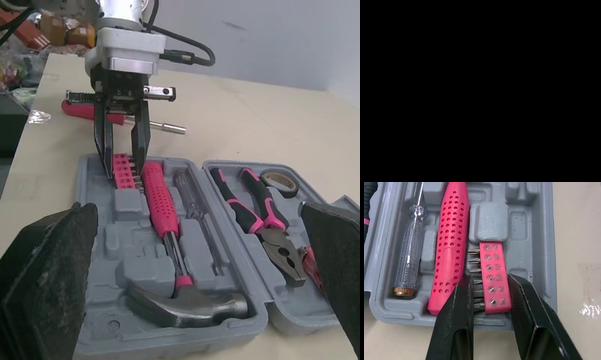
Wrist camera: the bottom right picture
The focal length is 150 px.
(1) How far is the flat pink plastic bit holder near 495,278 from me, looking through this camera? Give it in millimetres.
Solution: 96
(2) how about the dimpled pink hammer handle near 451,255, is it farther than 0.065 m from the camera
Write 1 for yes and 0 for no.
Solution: 1
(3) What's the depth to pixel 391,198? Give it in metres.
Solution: 0.105
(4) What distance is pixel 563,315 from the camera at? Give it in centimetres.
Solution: 10.8
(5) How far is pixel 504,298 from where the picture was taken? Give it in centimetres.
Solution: 8.9
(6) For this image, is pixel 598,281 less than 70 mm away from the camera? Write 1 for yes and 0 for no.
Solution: 0
